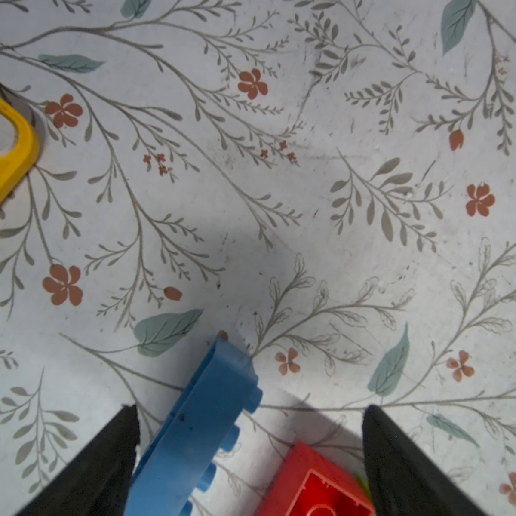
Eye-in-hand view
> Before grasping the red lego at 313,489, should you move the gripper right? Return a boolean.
True
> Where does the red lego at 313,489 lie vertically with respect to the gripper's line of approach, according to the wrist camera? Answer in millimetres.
down 47
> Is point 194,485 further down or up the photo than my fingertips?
Down
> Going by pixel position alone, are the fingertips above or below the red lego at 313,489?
Above
